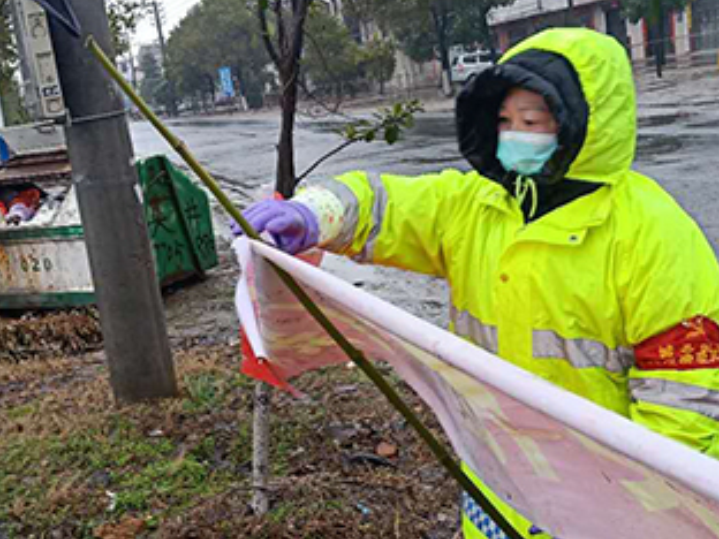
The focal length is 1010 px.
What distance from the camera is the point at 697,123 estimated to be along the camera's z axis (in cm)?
1683

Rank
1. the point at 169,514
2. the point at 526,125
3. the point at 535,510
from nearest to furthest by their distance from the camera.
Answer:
the point at 535,510, the point at 526,125, the point at 169,514

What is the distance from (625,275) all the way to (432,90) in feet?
139

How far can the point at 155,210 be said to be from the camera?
790cm

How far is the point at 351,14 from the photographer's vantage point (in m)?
5.48

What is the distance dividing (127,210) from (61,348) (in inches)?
96.3

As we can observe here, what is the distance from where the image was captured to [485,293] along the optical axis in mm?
2050

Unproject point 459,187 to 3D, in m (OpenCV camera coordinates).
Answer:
(0.21, -0.17, 2.15)

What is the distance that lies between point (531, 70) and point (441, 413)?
65 cm

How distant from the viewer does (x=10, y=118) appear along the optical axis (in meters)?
32.9

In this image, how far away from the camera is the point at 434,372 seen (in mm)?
1686

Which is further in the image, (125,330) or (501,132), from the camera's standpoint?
(125,330)

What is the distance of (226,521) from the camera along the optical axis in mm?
3367

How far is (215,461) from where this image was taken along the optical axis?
3.99 m

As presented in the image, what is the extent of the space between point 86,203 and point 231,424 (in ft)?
3.95

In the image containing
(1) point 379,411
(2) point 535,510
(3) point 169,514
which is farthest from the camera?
(1) point 379,411

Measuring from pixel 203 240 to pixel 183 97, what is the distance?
68.5m

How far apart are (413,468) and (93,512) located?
1.23 meters

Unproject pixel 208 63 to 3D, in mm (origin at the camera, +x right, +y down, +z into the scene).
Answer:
(-9187, -12503, 60832)

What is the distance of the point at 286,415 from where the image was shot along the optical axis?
4.49 m

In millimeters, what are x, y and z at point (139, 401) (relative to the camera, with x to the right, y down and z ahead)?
(-1033, 623, 4635)

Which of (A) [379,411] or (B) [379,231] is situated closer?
(B) [379,231]
